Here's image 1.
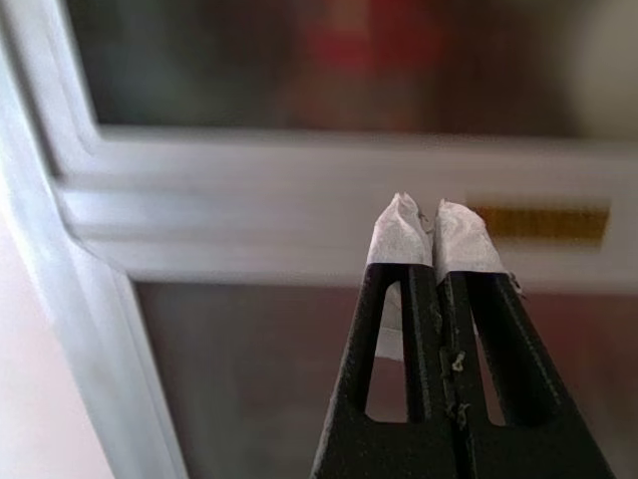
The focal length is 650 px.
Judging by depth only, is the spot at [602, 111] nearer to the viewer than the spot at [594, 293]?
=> Yes.
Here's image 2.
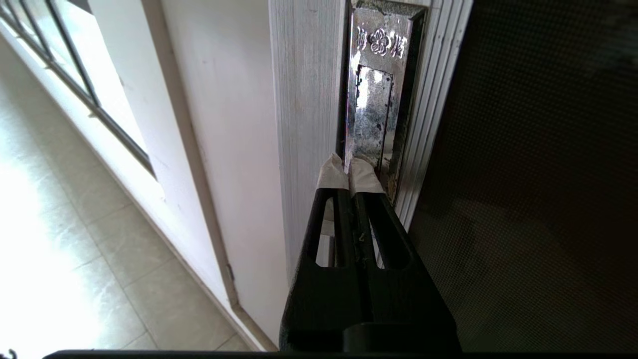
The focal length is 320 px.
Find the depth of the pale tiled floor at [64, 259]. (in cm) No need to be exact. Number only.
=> 183
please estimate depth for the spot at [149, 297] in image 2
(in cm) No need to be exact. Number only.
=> 161
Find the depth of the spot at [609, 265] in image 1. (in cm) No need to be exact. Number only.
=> 41
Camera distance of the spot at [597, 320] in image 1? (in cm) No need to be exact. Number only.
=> 45
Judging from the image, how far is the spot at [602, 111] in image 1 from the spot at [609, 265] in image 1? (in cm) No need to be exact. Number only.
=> 11
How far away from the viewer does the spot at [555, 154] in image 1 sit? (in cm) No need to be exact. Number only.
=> 38
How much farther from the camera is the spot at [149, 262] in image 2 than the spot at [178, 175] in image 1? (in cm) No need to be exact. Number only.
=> 137
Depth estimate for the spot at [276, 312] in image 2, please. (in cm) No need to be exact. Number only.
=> 97
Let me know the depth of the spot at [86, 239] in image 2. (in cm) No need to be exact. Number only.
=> 193
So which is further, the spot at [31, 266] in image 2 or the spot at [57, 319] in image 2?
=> spot at [31, 266] in image 2
